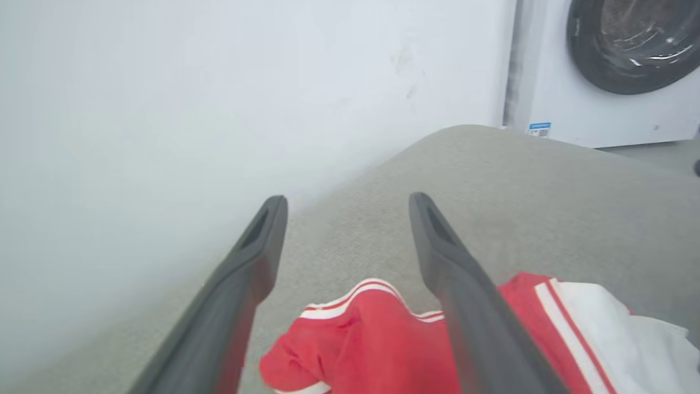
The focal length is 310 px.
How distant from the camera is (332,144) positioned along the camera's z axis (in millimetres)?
635

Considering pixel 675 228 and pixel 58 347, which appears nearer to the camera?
pixel 675 228

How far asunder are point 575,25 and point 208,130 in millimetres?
1124

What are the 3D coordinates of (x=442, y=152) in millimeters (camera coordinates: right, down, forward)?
(172, -83, 559)

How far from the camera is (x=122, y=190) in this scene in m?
0.434

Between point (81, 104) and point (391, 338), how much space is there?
17.46 inches

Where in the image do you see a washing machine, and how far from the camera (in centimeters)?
(643, 45), 90.0 centimeters

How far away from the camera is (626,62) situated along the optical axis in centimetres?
93.1

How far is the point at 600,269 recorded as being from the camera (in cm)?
30.0

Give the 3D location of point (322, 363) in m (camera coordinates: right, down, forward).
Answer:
(-0.018, 0.109, 0.207)

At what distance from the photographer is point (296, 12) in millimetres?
494

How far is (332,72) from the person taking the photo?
1.895ft

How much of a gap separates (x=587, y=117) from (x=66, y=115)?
143.9 centimetres

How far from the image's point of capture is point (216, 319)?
0.227 ft

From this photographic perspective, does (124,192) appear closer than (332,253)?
No

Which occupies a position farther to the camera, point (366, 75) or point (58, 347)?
point (366, 75)

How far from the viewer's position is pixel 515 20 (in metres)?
0.952

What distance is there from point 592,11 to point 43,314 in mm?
1452
